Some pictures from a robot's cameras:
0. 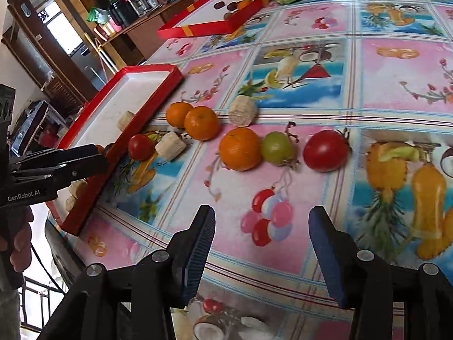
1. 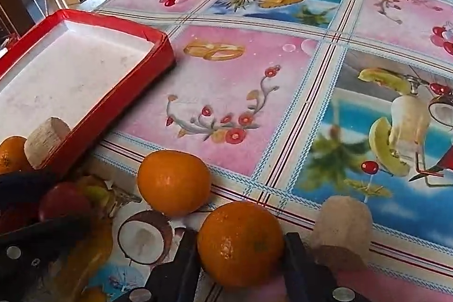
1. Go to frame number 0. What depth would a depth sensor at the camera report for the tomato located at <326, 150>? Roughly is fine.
Approx. 0.16 m
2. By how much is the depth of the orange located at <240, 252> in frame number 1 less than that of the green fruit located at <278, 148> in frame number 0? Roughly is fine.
0.08 m
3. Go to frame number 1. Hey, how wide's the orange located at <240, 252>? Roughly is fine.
Approx. 0.03 m
